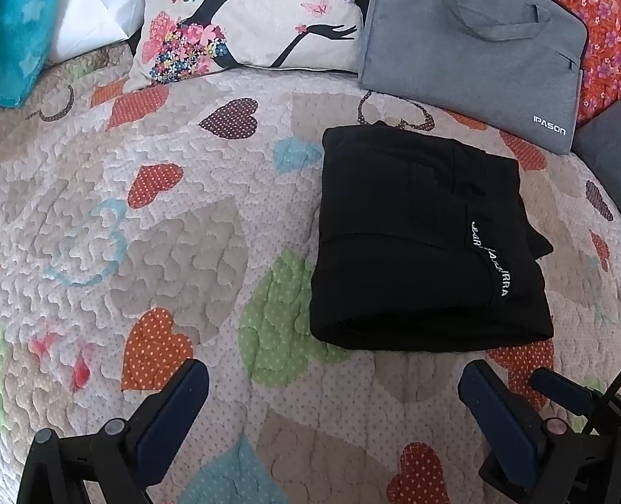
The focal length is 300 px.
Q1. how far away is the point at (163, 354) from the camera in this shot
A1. Roughly 17.6 cm.

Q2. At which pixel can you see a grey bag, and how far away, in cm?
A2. (474, 38), 30.8 cm

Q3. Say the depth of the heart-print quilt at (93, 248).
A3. Roughly 22.2 cm.

